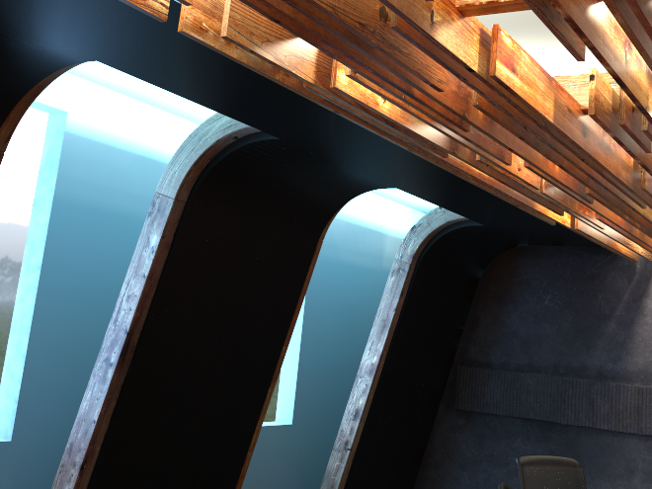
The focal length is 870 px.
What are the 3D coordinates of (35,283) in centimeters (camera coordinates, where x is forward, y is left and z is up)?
(603, 198, -25)

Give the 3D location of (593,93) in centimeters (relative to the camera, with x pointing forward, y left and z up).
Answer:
(354, -111, 63)

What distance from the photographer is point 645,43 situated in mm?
2742

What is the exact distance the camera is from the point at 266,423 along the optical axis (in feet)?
28.1

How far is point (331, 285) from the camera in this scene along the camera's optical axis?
9.24m

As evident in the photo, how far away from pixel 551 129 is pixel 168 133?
3887 millimetres

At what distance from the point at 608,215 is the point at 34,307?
4031 millimetres

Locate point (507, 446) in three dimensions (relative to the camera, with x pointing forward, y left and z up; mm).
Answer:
(9155, -1859, -2040)

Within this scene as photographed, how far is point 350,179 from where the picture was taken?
621 cm

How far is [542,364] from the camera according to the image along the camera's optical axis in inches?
357

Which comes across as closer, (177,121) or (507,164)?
(507,164)

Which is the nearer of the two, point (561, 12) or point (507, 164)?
point (561, 12)

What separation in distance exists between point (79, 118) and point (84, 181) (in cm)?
46

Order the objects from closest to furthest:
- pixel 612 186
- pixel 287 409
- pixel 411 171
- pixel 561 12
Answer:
1. pixel 561 12
2. pixel 612 186
3. pixel 411 171
4. pixel 287 409

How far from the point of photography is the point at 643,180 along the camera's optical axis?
16.3ft

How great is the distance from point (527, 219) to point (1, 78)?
4.68 meters

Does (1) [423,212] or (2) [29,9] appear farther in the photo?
(1) [423,212]

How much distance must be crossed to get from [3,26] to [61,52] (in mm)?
333

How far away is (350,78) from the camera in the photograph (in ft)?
11.1

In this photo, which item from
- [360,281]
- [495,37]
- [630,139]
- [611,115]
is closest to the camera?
[495,37]

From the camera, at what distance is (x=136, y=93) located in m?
6.50

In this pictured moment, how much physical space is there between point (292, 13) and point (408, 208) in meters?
8.06

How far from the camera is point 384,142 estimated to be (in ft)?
16.3
